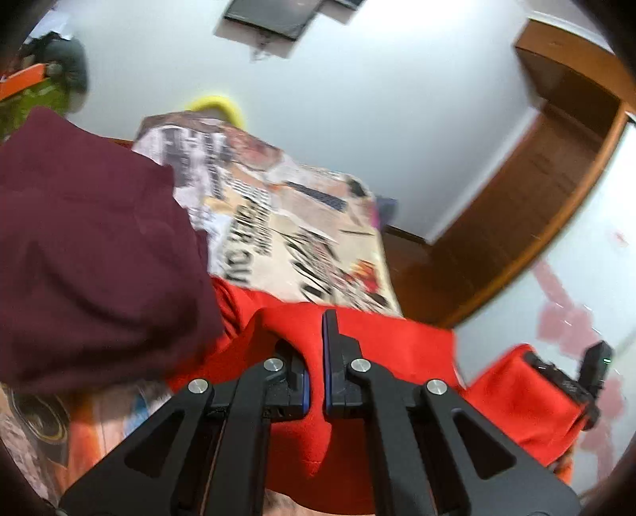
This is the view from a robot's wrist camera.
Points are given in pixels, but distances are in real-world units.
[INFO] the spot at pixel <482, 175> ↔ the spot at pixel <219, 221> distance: 89in
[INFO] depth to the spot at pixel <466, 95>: 46in
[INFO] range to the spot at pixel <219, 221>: 16in
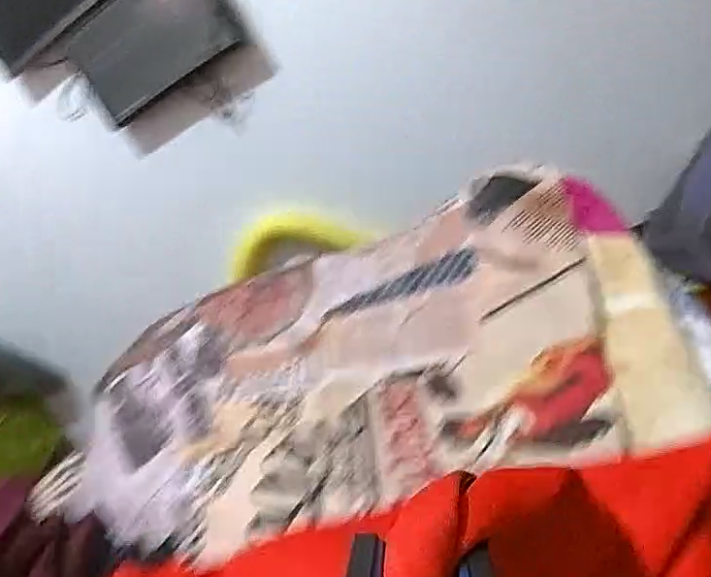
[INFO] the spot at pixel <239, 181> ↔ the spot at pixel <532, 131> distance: 29in
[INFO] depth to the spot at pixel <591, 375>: 21in
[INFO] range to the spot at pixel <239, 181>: 59in
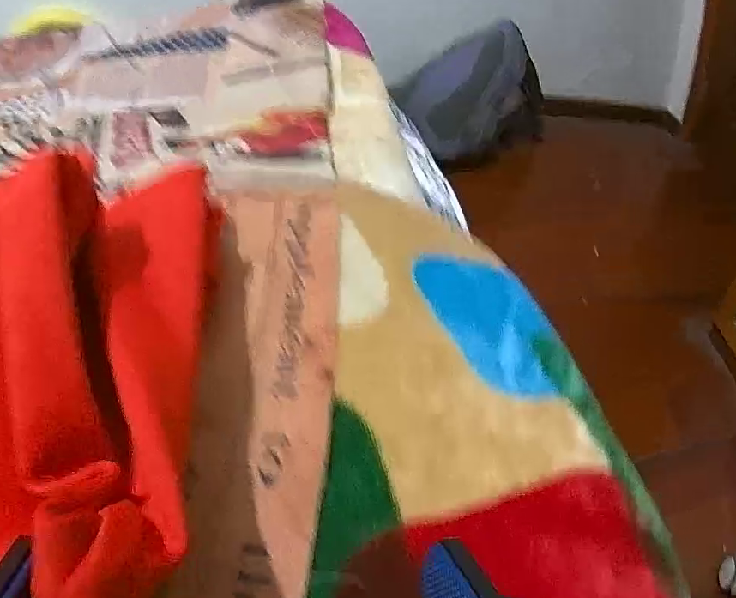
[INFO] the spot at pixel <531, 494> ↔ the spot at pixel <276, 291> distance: 6in
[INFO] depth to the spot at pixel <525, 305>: 12in
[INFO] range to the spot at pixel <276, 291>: 10in
